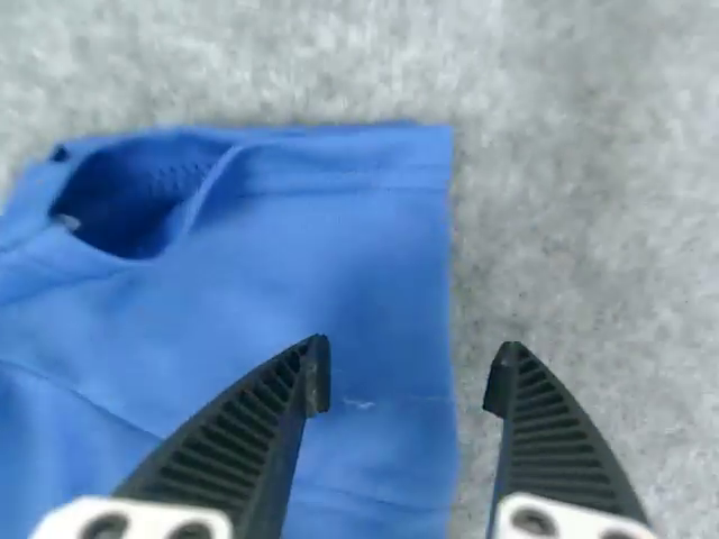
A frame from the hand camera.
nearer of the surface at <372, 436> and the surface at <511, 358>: surface at <511, 358>
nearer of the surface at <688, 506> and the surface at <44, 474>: surface at <44, 474>
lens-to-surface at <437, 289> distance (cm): 15
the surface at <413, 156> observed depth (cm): 14
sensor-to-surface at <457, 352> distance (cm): 15
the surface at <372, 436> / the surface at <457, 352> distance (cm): 4
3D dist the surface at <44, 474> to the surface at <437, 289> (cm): 12
